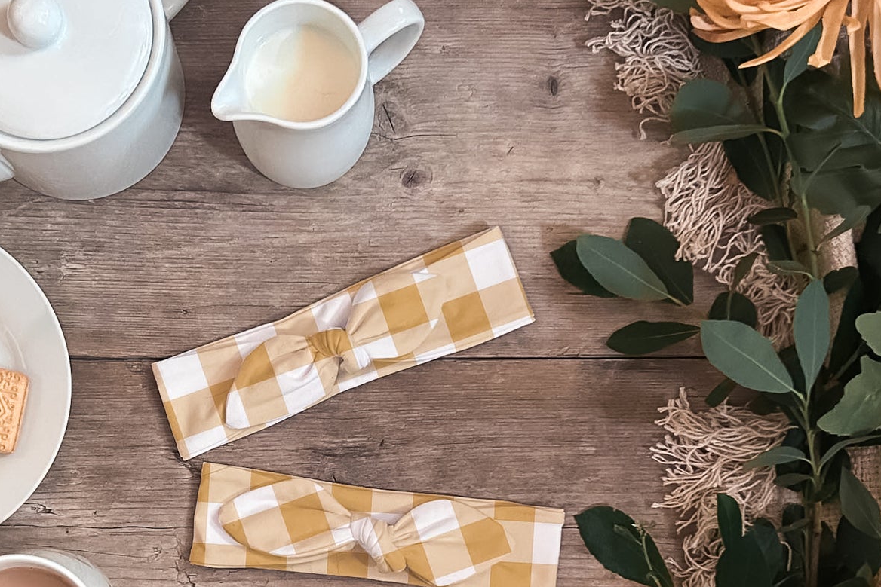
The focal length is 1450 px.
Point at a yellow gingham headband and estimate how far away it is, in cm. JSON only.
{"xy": [344, 341], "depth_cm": 81.7}
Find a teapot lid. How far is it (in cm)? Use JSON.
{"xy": [42, 25], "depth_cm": 69.7}
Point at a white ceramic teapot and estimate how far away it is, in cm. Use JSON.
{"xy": [56, 52], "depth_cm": 71.6}
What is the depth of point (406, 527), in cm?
82.4
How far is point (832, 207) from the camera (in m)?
0.77
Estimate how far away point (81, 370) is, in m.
0.84
